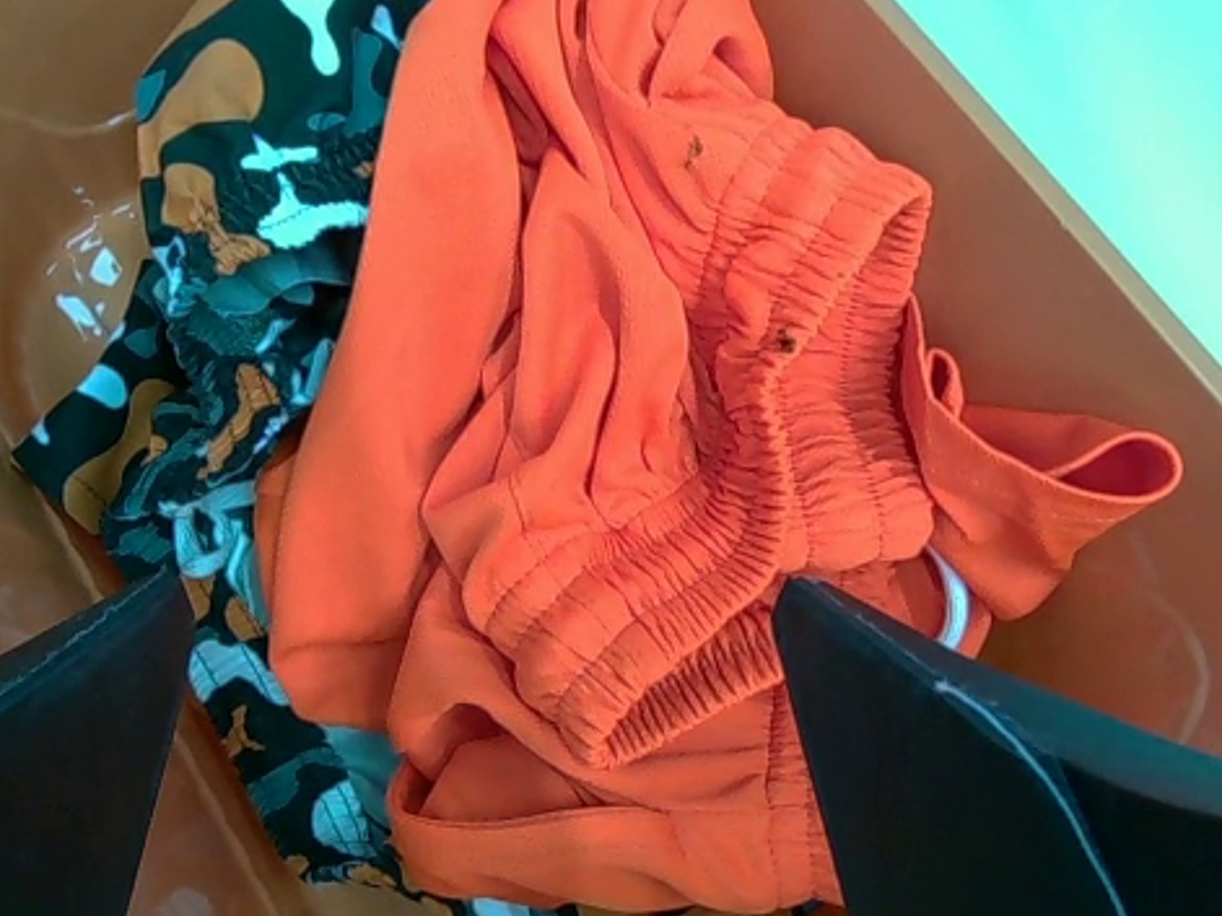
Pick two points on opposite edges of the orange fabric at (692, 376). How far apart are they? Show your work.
Actual span ≈ 19.9 cm
Endpoints: (395, 738), (874, 157)
Span in the image = √((874 − 395)² + (738 − 157)²) = 753 px
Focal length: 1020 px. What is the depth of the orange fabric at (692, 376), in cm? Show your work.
Distance = focal length × actual span ÷ span in the image = 1020 × 19.9 ÷ 753 = 27.0 cm
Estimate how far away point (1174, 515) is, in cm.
25.1
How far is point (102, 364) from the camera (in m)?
0.325
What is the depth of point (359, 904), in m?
0.320
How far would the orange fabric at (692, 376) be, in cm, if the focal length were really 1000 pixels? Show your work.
Distance = focal length × actual span ÷ span in the image = 1000 × 19.9 ÷ 753 = 26.4 cm
